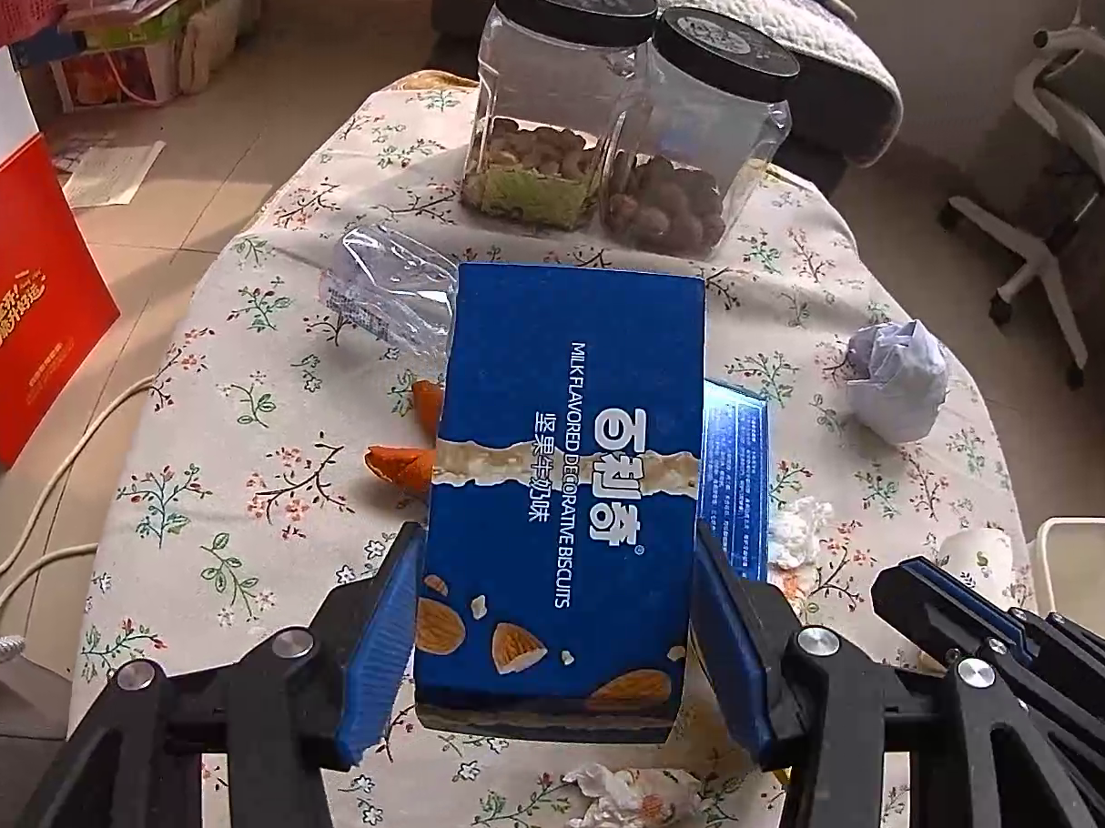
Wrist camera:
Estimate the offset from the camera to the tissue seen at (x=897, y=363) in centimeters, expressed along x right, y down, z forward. (21.1, -2.1, 30.1)
